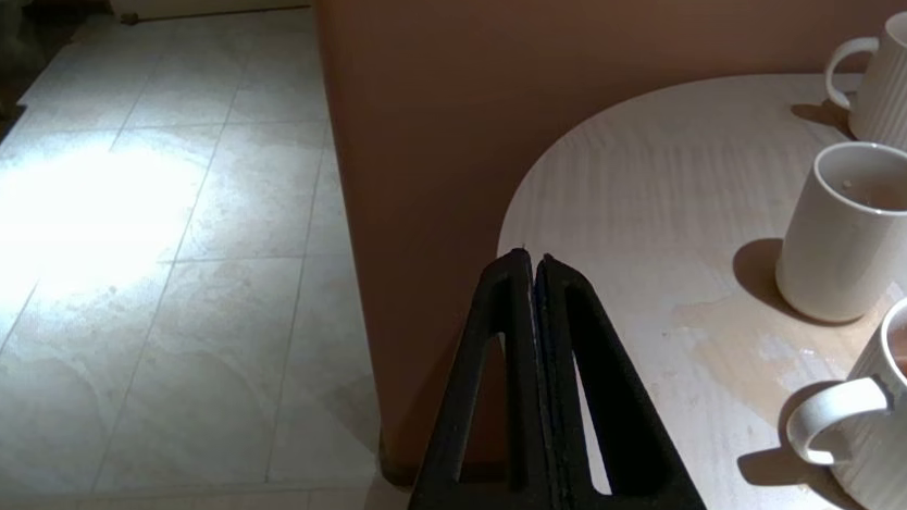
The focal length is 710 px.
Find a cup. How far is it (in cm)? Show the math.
Location: (848, 234)
Endpoints: (808, 318), (893, 147)
Apparent span = sqrt((893 - 808)**2 + (318 - 147)**2) = 191 px
Physical span ~ 11.8 cm
Distance from the camera = focal length * physical span / apparent span = 710 * 11.8 / 191 = 43.9 cm
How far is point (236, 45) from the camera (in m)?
2.462
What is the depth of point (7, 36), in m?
2.193
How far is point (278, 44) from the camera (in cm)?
245.9
